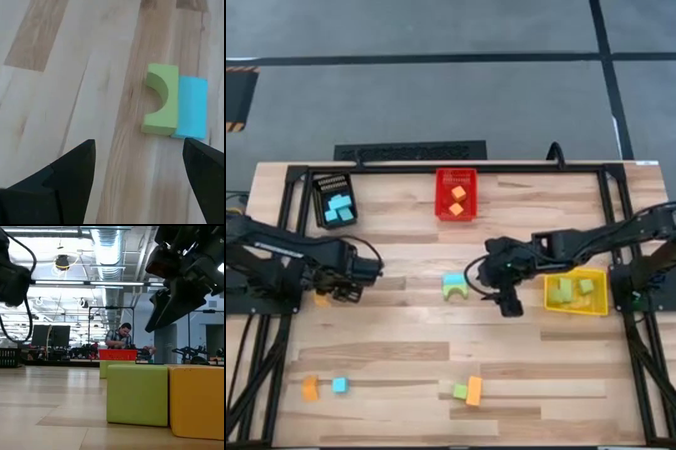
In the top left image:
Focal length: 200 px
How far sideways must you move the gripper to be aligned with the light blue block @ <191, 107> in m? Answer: right by 0.057 m
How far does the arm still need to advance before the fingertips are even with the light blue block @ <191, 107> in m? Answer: roughly 0.085 m
